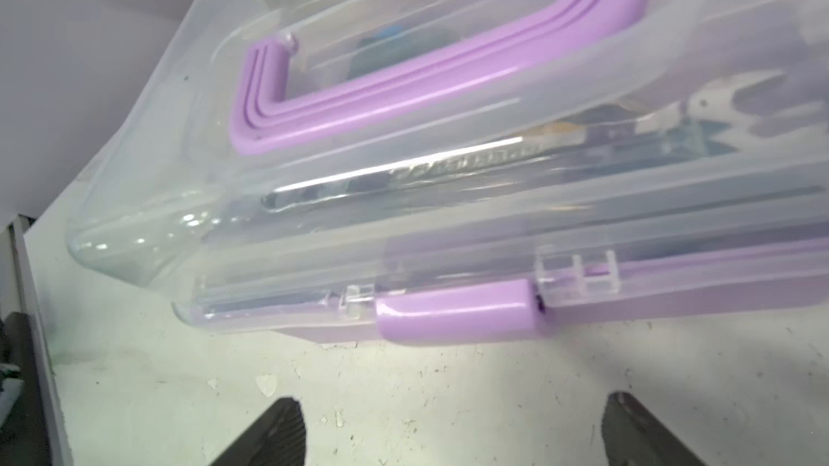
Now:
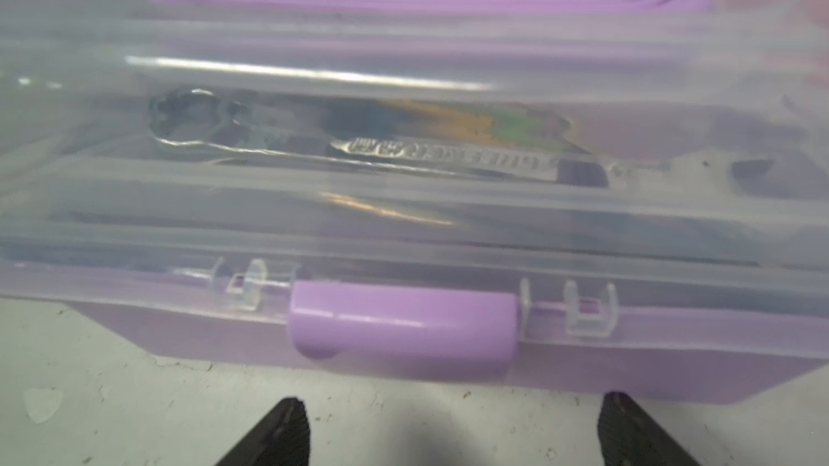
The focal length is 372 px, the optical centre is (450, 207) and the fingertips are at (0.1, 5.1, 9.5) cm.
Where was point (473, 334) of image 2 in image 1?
[502, 315]
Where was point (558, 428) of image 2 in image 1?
[634, 351]
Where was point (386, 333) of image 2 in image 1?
[442, 323]
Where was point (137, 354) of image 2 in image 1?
[309, 344]
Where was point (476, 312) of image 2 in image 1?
[500, 298]
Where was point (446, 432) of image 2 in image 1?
[536, 367]
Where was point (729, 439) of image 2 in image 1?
[815, 338]
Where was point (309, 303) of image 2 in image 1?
[387, 312]
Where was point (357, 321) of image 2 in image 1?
[422, 317]
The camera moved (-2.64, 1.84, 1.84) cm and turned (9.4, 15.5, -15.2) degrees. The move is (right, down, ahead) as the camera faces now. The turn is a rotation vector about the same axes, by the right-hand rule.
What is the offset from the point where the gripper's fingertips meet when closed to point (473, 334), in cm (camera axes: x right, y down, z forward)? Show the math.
In image 1: (502, 315)
Lens distortion: small
Without the rotation = (502, 315) rotated by (-9.4, -15.5, 15.2) degrees = (361, 383)
Shift in x = 361 - 473 = -112 px
Pixels from centre = 361 - 450 = -89 px
Depth = (focal length × move right - pixels from centre × move ahead) / shift = (372 × (-2.64) - (-89) × 1.84) / (-112) = (-982.08 - (-163.76)) / (-112) = -818.32 / (-112) = 7.3 cm
Right of the camera ≈ 0.5 cm
Down from the camera ≈ 2.3 cm
From the fingertips = (right, down, depth) - fingertips = (0.5, 2.3, 7.3) - (0.1, 5.1, 9.5) = (0.4, -2.8, -2.2) cm
Between the fingers? no
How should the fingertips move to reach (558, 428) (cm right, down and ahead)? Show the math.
In image 1: (634, 351)
Lens distortion: small
Without the rotation = (634, 351) rotated by (-9.4, -15.5, 15.2) degrees = (481, 443)
Shift in x = 481 - 558 = -77 px
Pixels from centre = 481 - 450 = 31 px
Depth = (focal length × move right - pixels from centre × move ahead) / shift = (372 × (-2.64) - 31 × 1.84) / (-77) = (-982.08 - 57.04) / (-77) = -1039.12 / (-77) = 13.5 cm
Right of the camera ≈ 4.0 cm
Down from the camera ≈ 7.5 cm
From the fingertips = (right, down, depth) - fingertips = (4.0, 7.5, 13.5) - (0.1, 5.1, 9.5) = (3.9, 2.4, 4.0) cm
Between the fingers? no
